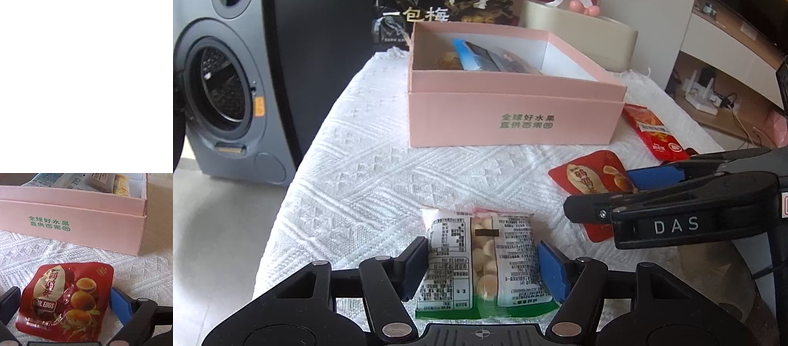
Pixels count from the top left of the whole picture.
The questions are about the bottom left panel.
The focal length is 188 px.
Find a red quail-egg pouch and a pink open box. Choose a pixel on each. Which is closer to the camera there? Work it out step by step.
Red quail-egg pouch: pixel (69, 302), depth ≈ 12.6 cm
Pink open box: pixel (62, 216), depth ≈ 18.7 cm
Comparison: 12.6 < 18.7
Answer: red quail-egg pouch
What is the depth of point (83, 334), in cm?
11.3
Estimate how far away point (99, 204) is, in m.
0.164
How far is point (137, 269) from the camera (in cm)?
17.5
